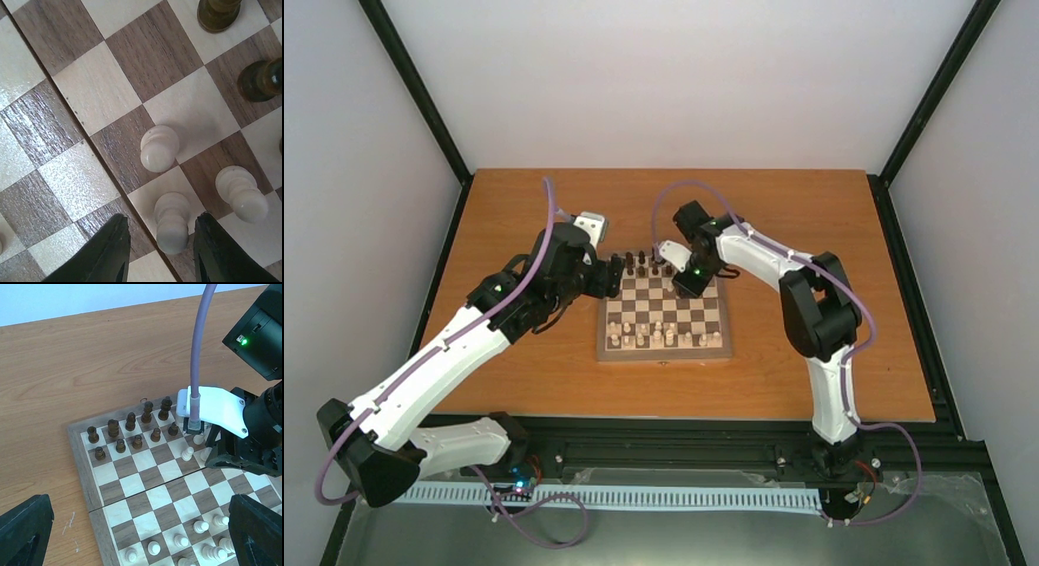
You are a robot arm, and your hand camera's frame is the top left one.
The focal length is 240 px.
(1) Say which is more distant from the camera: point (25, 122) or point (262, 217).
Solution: Point (25, 122)
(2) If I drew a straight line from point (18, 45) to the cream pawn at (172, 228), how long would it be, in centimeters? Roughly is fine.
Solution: 10 cm
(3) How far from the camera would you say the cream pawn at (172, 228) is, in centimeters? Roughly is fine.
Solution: 8 cm
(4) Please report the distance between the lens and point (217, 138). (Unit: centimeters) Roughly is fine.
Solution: 10 cm
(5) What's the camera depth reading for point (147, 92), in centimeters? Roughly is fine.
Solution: 10 cm
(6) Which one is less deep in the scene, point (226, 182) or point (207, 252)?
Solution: Point (207, 252)
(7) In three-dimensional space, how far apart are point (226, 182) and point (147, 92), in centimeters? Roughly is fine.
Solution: 5 cm
